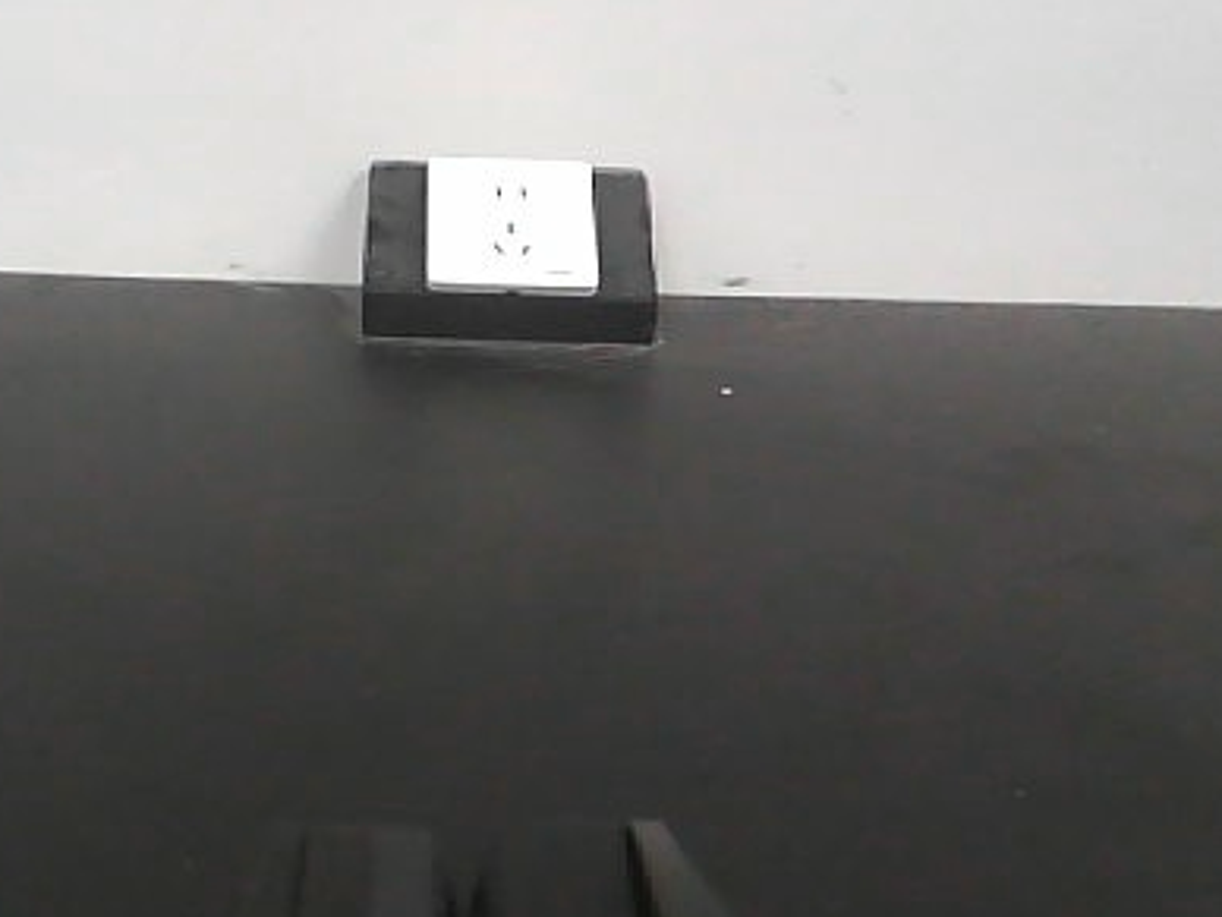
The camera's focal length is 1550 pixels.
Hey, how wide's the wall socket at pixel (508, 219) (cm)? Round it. Around 9 cm.
